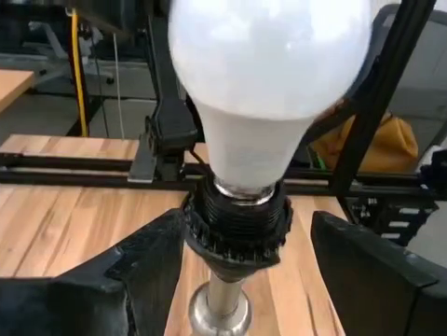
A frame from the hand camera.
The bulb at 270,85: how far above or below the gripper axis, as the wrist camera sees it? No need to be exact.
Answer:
Up 5 centimeters
